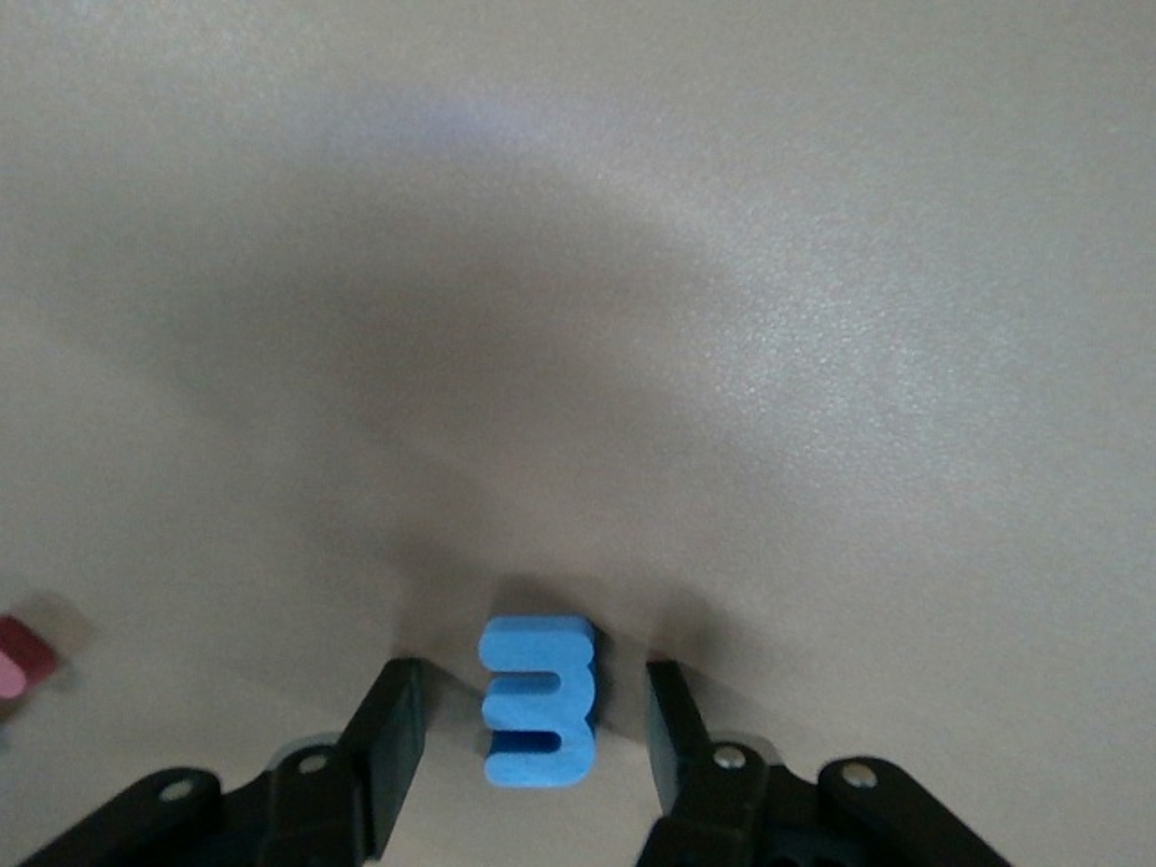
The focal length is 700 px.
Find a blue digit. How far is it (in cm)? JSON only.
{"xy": [535, 708], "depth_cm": 14.2}
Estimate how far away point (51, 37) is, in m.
0.13
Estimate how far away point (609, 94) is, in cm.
12.8
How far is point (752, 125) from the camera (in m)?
0.13
